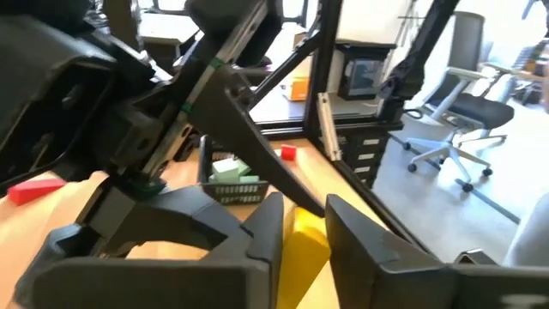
Look at the red block at pixel column 31, row 189. Is the yellow block at pixel column 305, row 250 farther from the camera than that, or closer?
closer
Looking at this shot, is the red block at pixel column 31, row 189 on the left side of the fingertips? (yes/no)
yes
In the picture, would the yellow block at pixel column 305, row 250 be moved right or left to get to the red block at pixel column 31, row 189?
left
